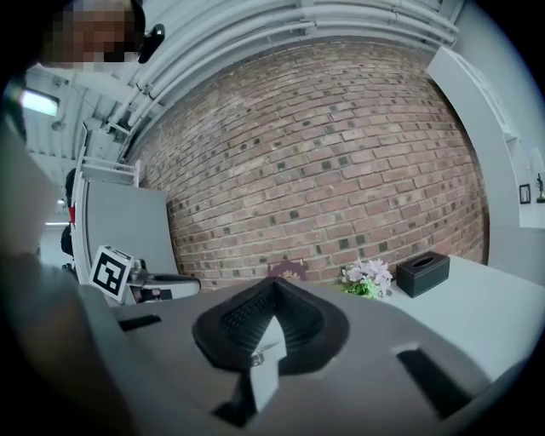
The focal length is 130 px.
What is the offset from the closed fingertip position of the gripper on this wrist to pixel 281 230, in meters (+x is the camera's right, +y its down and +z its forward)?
(0.035, 0.024, 0.477)

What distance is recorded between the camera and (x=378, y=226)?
472 mm

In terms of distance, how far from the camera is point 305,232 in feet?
1.824

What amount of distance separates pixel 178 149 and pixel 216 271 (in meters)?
0.928

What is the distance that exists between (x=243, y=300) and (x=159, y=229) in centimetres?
89.9

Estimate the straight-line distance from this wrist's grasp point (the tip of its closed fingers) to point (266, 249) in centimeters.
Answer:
50.8

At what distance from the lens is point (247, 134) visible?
25.02 inches

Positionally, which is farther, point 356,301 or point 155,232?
point 155,232

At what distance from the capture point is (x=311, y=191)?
55.1cm

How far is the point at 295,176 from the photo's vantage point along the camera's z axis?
569mm

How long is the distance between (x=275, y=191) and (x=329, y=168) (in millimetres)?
267

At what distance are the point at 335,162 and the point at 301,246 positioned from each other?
0.407 meters

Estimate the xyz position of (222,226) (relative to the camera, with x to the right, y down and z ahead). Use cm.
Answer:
(-28.5, 7.3, 66.7)

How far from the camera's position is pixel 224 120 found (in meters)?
0.682

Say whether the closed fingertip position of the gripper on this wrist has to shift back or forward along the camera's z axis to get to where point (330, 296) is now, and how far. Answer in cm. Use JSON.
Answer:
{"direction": "back", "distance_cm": 3.6}

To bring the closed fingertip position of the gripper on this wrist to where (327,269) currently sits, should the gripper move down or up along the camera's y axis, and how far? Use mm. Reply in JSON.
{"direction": "down", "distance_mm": 197}

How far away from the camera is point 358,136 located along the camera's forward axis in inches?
19.33

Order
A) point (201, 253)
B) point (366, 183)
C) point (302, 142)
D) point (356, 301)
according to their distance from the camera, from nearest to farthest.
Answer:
point (356, 301) < point (366, 183) < point (302, 142) < point (201, 253)

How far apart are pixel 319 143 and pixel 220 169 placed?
53.6 centimetres

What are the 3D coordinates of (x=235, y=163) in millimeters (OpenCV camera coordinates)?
(-214, -266, 651)

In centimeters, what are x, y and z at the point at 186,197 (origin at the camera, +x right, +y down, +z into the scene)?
(-58.0, -10.7, 74.7)

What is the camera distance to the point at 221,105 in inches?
27.35

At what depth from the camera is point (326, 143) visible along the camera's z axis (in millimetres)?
532

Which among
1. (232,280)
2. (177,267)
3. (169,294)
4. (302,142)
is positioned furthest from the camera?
(177,267)

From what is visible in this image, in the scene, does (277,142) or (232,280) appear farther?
(232,280)

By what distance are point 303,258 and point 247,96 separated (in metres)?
0.996

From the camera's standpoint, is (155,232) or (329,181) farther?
(155,232)
